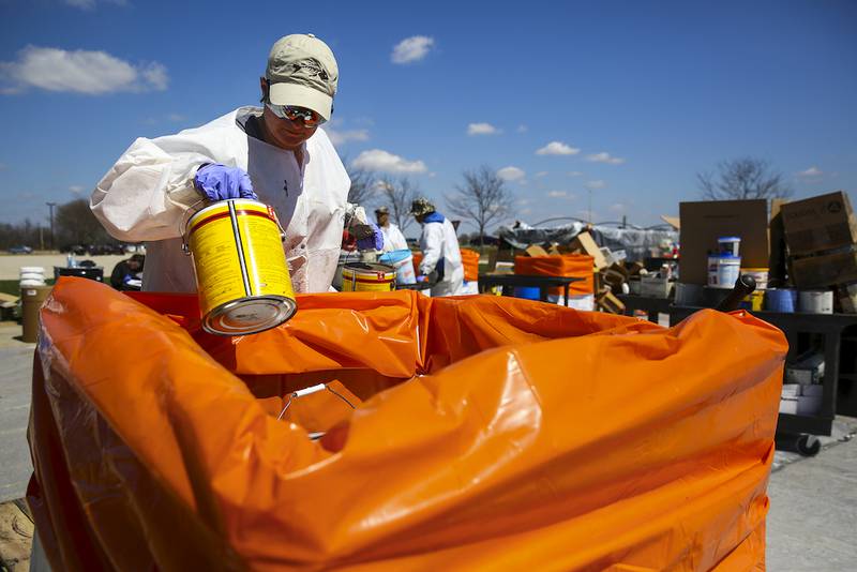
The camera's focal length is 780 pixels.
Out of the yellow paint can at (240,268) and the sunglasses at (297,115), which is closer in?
the yellow paint can
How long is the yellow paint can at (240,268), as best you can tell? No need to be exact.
around 0.2 meters
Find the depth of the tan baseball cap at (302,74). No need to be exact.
around 1.7 meters
